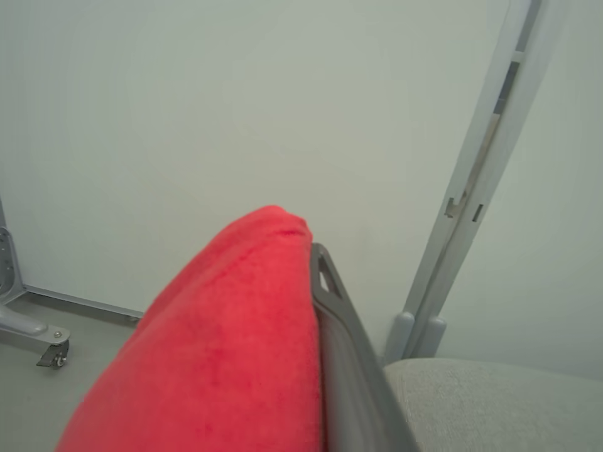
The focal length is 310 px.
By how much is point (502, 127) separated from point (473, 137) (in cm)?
4.5

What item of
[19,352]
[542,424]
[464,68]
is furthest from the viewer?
[19,352]

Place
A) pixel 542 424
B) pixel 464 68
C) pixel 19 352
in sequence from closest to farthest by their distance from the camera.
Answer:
1. pixel 542 424
2. pixel 464 68
3. pixel 19 352

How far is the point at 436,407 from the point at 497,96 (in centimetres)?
49.4

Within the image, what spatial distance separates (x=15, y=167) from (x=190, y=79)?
1.600ft

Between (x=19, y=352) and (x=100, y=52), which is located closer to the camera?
(x=100, y=52)

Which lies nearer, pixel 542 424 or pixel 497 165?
pixel 542 424

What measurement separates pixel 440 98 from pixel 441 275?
1.134 ft

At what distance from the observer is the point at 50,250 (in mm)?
730

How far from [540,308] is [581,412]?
0.38 meters

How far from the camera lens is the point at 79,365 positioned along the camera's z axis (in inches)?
26.68

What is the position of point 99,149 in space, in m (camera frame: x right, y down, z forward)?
(-0.429, -0.163, 0.632)

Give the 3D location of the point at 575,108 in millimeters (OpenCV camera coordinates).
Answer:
(447, -191, 518)

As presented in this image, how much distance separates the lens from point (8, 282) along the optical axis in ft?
2.46

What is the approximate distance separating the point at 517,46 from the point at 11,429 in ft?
3.71

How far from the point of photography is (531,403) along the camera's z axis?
33.6cm

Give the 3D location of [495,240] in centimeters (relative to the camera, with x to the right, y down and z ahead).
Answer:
(38.1, 2.8, 61.8)

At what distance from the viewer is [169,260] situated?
27.77 inches

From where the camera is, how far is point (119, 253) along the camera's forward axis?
0.71 metres

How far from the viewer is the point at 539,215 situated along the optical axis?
59.0 centimetres

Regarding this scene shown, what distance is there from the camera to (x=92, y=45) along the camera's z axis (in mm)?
552

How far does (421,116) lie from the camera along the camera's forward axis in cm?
55.7

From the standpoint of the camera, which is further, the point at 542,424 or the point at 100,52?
the point at 100,52
